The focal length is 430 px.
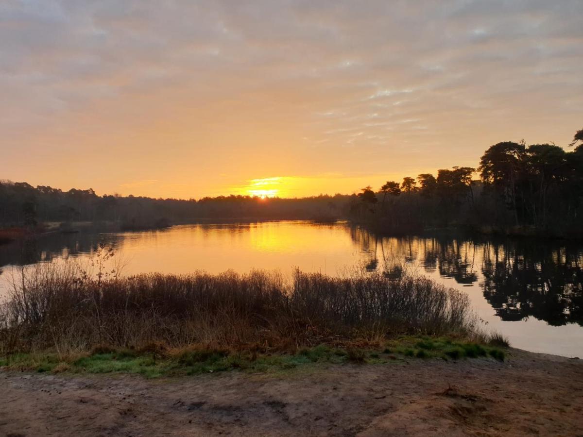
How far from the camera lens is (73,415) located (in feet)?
18.5

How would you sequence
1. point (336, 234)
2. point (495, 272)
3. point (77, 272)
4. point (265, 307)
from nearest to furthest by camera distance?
1. point (265, 307)
2. point (77, 272)
3. point (495, 272)
4. point (336, 234)

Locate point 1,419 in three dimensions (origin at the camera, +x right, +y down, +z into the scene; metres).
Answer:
(-3.74, 2.60, 5.50)

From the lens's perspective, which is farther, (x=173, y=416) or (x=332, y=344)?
(x=332, y=344)

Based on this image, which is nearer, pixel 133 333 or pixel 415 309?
pixel 133 333

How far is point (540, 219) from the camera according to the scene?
52.5m

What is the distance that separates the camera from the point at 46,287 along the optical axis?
17.7 m

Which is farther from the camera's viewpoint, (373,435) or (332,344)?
(332,344)

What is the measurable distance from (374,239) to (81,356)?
181ft

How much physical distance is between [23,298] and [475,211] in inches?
2624

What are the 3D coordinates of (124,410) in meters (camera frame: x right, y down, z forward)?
(-2.27, 2.61, 5.80)

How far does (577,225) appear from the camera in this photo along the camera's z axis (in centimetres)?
4575

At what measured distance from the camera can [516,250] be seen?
42.0 meters

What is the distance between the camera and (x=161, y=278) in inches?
827

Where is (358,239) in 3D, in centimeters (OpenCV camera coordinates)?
(965, 298, 6159)

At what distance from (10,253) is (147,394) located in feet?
164

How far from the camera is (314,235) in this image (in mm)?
68000

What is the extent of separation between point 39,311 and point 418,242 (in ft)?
152

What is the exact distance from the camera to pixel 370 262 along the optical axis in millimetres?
35719

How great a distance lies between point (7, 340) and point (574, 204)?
58963mm

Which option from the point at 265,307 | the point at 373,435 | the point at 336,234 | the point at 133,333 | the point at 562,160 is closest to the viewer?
the point at 373,435

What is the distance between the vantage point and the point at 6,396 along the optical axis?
21.0ft

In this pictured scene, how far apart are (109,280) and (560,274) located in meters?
28.3
